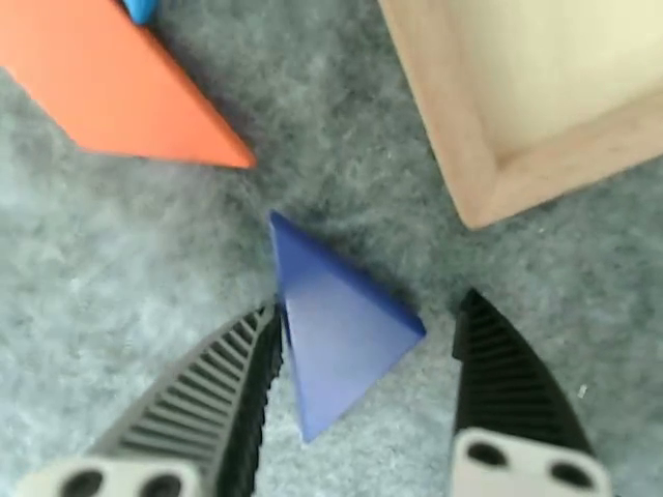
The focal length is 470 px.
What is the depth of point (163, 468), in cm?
7.2
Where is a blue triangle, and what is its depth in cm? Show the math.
Position in the image: (341, 337)
Edge pixels: (286, 327), (407, 306)
Size in the image = √((407 − 286)² + (327 − 306)²) = 123 px
Real size ≈ 3.1 cm
Distance from the camera = focal length × real size / size in the image = 470 × 3.1 / 123 = 11.8 cm
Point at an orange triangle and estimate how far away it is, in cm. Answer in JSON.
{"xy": [124, 89], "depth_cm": 9.5}
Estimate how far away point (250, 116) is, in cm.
10.4
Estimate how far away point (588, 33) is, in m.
0.096
